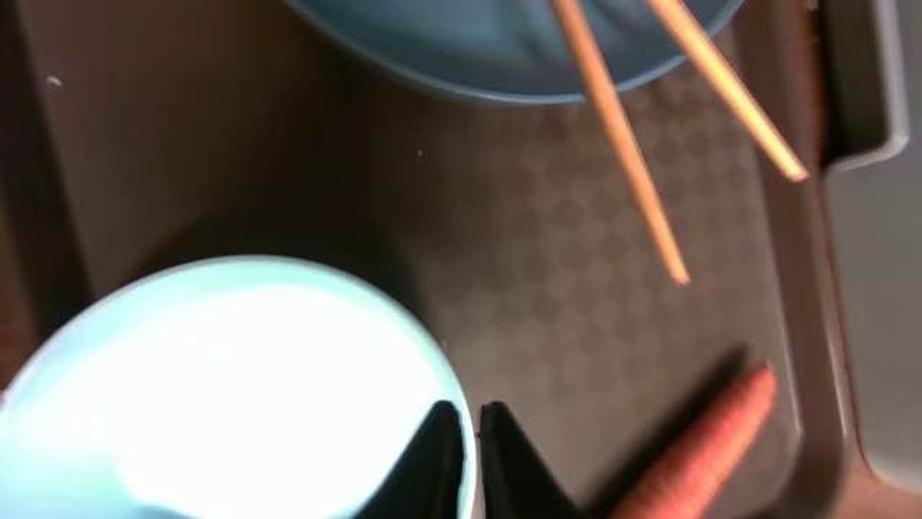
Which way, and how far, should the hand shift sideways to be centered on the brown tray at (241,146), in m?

Estimate: 0.077 meters left.

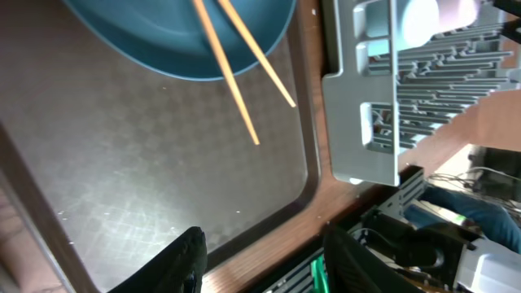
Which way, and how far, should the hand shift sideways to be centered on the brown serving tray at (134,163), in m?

Estimate: 0.116 meters left.

